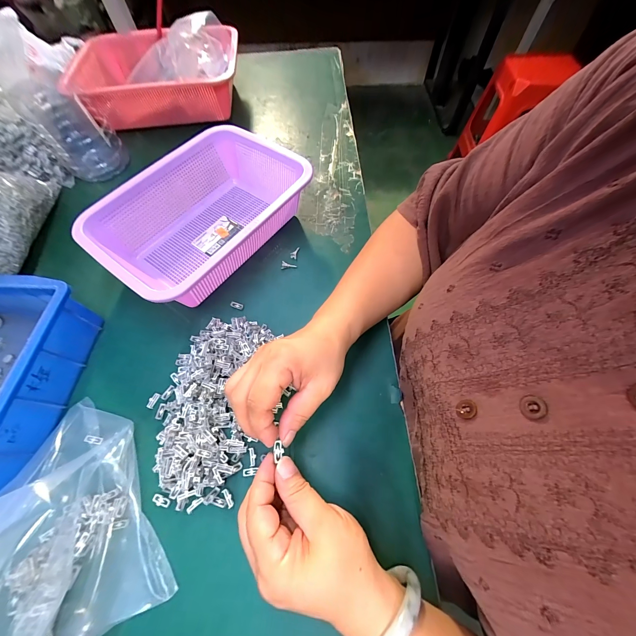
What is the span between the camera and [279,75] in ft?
1.980

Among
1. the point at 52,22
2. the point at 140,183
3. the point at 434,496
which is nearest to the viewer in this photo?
the point at 434,496

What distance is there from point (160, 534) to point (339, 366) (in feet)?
0.734

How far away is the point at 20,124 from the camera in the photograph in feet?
1.351

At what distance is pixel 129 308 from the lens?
0.355 metres

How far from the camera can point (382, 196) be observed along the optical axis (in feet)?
5.154

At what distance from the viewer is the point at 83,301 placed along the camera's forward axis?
0.364m

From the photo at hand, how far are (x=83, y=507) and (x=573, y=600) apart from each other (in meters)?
0.360

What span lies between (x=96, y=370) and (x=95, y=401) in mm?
40

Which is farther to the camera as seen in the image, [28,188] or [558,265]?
[28,188]

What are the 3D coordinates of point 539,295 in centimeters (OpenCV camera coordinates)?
(13.5, -1.4, 16.6)

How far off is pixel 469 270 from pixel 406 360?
9.4cm

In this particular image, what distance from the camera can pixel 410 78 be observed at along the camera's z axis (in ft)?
6.828

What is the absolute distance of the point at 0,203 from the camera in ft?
1.156

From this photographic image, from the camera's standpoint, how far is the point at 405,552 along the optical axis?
23.5 cm

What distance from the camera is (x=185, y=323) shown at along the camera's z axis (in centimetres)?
34.1

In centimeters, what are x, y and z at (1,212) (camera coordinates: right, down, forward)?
(-40.5, -13.5, 35.1)

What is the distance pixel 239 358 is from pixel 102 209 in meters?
0.263

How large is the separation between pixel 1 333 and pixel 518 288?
545 millimetres

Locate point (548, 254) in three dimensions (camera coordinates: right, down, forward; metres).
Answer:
(0.141, -0.039, 0.168)

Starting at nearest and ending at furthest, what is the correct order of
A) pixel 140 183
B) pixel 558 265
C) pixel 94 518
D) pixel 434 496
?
1. pixel 558 265
2. pixel 434 496
3. pixel 94 518
4. pixel 140 183

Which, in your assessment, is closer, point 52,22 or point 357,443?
point 357,443

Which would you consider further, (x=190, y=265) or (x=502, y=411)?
(x=190, y=265)
